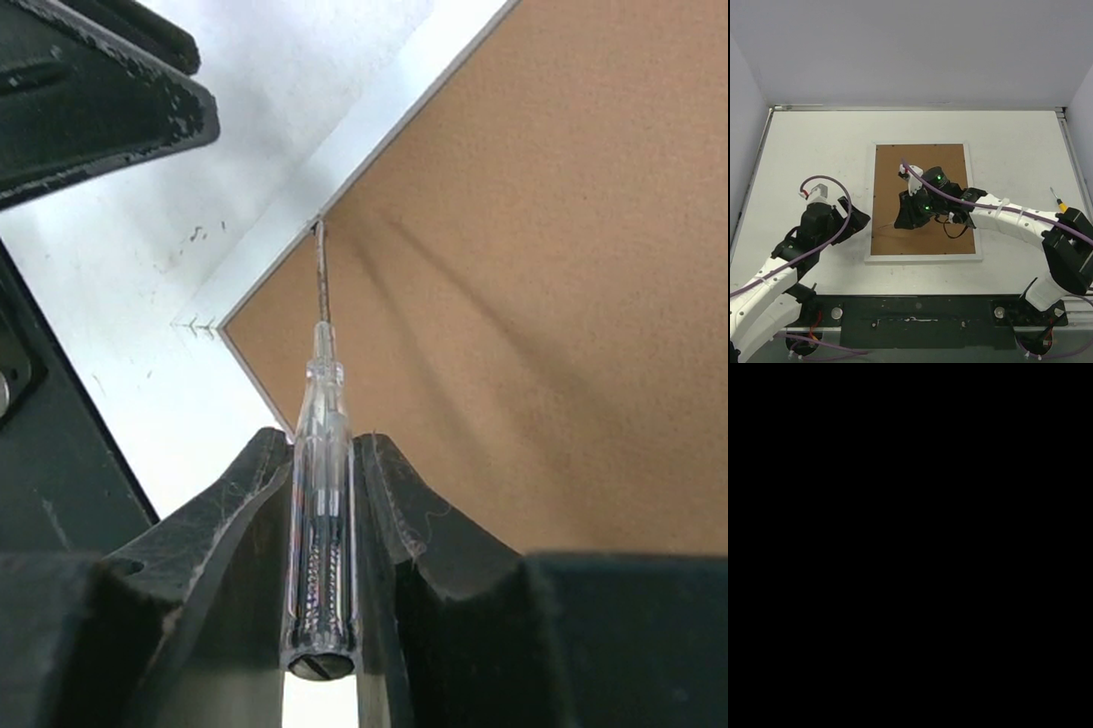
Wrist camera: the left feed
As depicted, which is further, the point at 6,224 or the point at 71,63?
the point at 6,224

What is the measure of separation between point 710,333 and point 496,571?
0.144 m

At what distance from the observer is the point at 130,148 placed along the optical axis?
0.152 m

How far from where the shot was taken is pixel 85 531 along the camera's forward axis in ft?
1.113

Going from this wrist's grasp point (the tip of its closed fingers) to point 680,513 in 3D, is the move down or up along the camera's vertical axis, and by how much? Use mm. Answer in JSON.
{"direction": "down", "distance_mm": 25}

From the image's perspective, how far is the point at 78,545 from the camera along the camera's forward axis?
342 mm

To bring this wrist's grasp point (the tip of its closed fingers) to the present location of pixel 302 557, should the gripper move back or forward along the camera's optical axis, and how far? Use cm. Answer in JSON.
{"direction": "back", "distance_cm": 3.4}

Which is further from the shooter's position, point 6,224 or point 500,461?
point 6,224

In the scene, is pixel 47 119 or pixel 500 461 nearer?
pixel 47 119

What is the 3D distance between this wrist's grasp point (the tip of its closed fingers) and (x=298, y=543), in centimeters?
3.5

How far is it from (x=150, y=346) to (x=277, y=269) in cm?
9.7

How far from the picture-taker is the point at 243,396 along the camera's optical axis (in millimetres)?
260

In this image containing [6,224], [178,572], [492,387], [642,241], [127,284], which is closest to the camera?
[178,572]

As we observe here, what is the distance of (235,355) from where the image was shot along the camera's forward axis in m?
0.260

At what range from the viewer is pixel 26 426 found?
1.169 ft

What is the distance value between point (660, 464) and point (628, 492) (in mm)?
12

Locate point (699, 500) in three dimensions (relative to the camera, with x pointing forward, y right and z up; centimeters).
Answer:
(19.1, 9.6, -3.9)

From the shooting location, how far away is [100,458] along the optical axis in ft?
1.084

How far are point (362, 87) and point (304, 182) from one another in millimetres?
47

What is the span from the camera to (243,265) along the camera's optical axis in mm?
253

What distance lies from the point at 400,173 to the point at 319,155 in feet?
0.103

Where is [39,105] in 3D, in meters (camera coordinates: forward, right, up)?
(0.141, -0.072, 0.057)

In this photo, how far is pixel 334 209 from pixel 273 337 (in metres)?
0.054

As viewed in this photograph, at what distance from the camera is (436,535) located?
0.085 m

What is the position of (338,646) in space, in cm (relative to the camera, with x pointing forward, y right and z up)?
(10.5, -0.4, -4.5)

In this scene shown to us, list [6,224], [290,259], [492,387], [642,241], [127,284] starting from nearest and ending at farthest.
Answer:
[642,241] < [492,387] < [290,259] < [127,284] < [6,224]

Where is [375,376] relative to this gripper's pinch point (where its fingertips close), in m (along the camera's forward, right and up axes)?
(0.086, 0.013, 0.013)
